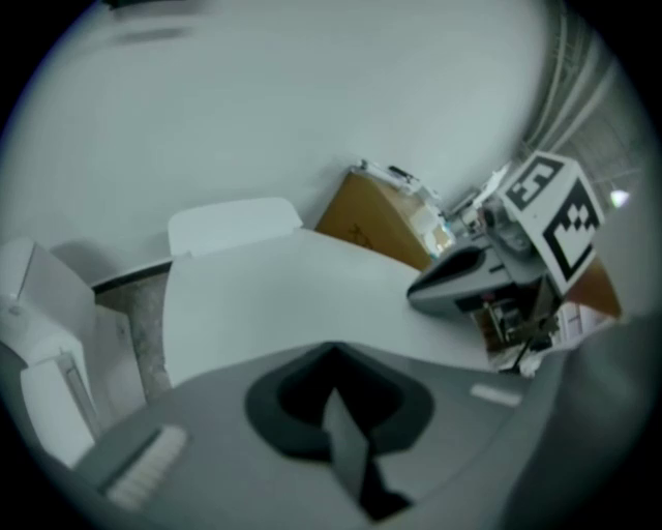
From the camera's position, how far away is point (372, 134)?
21.68 inches

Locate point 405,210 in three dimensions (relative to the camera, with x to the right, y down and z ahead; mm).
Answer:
(336, -253, 660)

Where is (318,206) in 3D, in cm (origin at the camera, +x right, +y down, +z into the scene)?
(-8.3, -33.1, 84.0)

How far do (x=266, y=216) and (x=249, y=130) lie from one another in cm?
26.8

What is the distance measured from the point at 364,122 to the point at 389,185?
33.7 centimetres

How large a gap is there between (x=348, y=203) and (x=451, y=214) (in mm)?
3203

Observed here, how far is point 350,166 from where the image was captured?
67.6 centimetres

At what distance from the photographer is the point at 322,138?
479 millimetres

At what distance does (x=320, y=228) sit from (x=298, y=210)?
220mm

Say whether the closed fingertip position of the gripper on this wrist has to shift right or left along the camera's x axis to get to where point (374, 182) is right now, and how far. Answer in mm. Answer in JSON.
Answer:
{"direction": "right", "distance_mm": 179}

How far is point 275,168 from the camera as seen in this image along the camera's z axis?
0.50 metres

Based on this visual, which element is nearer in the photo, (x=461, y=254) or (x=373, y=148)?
(x=461, y=254)

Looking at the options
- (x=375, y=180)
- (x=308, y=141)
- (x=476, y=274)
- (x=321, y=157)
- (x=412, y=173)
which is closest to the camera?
(x=476, y=274)

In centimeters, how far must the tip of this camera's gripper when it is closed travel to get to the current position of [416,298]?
8.8

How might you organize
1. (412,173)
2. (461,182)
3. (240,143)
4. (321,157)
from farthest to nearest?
(461,182)
(412,173)
(321,157)
(240,143)

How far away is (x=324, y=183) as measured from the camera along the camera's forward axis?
70.4cm

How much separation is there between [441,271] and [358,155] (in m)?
0.71

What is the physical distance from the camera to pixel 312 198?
76.1 cm

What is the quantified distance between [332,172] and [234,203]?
18.15 inches

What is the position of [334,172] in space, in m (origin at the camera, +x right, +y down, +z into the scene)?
(0.008, -0.438, 0.669)

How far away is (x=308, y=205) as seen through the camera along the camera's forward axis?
31.21 inches

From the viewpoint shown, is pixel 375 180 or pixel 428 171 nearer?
pixel 375 180

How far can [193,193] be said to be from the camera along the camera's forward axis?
1.289 feet

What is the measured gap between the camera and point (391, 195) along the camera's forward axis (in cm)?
66.5

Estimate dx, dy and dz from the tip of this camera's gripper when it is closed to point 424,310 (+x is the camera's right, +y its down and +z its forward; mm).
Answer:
(91, -5, 41)

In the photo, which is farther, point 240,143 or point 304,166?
point 304,166
